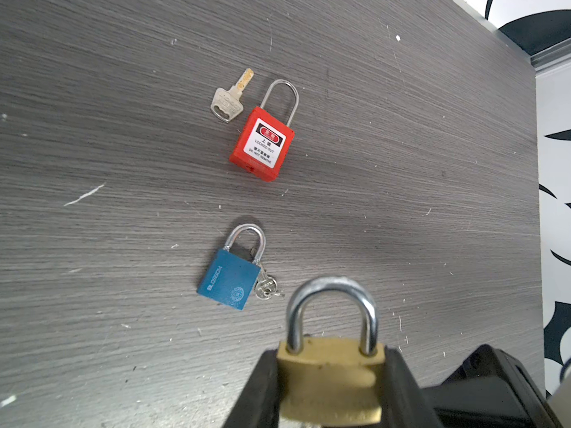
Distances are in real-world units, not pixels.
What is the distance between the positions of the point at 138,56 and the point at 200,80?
4.2 centimetres

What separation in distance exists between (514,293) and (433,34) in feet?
1.343

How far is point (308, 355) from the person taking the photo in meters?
0.087

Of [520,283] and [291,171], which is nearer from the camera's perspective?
[291,171]

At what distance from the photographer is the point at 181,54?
23.3 cm

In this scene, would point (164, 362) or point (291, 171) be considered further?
point (291, 171)

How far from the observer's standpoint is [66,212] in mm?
201

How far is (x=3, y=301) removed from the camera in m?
0.189

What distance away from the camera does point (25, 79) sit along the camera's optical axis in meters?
0.198

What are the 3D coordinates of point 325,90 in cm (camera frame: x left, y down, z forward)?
(-4.4, -12.2, 28.5)

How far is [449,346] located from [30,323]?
41.1 centimetres

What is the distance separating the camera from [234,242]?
0.789 feet

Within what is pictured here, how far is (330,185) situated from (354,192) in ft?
0.106

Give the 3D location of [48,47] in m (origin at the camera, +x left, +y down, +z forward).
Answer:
(0.149, -0.100, 0.202)

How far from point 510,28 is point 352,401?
27.04 inches

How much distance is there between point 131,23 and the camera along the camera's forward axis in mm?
221

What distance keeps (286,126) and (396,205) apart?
0.536 feet

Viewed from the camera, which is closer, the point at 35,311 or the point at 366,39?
the point at 35,311

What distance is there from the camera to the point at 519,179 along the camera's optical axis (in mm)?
442

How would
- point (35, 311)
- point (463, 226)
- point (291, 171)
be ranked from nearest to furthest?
1. point (35, 311)
2. point (291, 171)
3. point (463, 226)

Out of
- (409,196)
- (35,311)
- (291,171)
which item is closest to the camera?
(35,311)

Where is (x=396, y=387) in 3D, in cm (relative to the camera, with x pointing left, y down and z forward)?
(-3.0, 4.4, 7.1)

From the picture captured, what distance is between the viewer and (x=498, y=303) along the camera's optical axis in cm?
39.5
